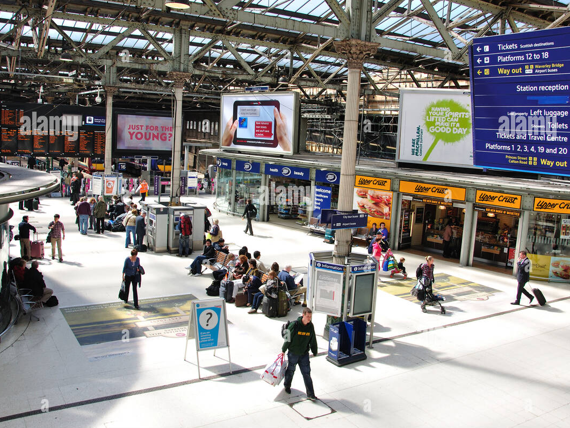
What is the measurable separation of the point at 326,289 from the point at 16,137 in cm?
2780

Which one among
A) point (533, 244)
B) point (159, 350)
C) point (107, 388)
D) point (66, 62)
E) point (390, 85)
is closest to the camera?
point (107, 388)

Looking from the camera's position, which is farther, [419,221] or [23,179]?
[419,221]

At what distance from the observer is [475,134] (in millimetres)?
13275

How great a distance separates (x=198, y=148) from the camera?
52.0m

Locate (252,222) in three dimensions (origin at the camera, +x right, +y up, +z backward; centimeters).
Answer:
(-167, -46, -2752)

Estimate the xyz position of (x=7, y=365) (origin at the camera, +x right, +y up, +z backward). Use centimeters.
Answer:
(-483, -263, -922)

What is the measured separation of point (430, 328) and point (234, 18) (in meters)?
9.25

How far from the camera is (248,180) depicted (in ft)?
95.0

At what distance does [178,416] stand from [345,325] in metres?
3.83

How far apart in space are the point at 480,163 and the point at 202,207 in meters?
9.94

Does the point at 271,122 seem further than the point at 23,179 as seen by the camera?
Yes

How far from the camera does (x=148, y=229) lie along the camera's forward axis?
1934 cm

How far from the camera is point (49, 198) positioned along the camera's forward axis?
31.7m

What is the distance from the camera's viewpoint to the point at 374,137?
4153cm

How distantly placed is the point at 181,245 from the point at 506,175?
1290 centimetres

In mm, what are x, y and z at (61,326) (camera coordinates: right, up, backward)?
(-4734, -2373, -11246)

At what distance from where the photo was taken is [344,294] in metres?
11.2

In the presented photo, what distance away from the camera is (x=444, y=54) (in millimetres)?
20362

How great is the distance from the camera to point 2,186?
32.4 feet

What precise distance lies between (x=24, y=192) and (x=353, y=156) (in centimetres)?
700

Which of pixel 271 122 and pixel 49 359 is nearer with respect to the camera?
pixel 49 359

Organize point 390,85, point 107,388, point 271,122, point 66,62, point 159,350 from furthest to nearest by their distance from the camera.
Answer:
point 390,85 → point 66,62 → point 271,122 → point 159,350 → point 107,388
